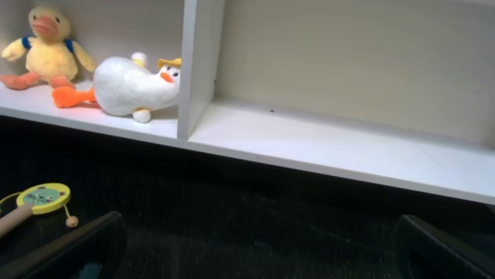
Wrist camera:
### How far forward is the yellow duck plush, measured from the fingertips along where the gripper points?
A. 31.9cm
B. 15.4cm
A.

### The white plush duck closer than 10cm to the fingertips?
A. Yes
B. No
B.

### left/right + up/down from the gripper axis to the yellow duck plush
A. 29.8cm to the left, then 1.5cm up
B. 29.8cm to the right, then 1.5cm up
A.

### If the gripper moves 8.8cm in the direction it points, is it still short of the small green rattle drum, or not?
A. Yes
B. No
A.

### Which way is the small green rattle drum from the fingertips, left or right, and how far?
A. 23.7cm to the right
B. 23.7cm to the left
B.

